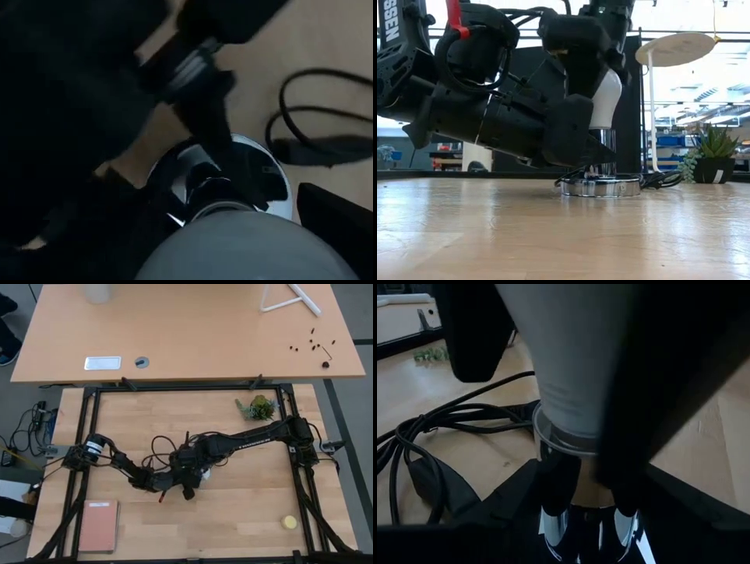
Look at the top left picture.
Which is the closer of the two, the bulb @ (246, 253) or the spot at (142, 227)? bulb @ (246, 253)
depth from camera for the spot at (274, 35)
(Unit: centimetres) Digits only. 18.7
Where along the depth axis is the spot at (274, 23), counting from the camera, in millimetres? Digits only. 186
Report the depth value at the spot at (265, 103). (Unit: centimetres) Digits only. 18.9
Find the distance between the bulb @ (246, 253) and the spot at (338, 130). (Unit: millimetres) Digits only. 166
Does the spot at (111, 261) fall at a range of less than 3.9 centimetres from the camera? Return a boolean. false
